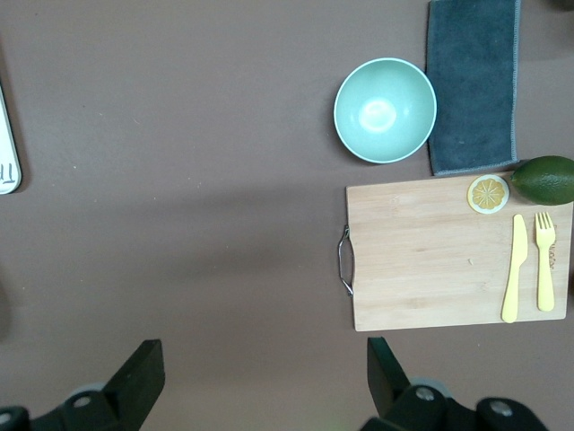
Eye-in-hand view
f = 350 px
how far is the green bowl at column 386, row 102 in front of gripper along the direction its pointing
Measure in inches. 13.6
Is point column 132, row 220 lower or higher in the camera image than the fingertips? higher
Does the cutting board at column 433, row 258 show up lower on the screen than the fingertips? no
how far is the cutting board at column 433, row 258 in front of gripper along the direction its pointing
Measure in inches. 14.1
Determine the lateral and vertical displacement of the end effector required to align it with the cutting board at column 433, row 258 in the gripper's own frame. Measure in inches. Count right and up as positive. 9.2, -1.8
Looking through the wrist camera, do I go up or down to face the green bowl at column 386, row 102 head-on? up
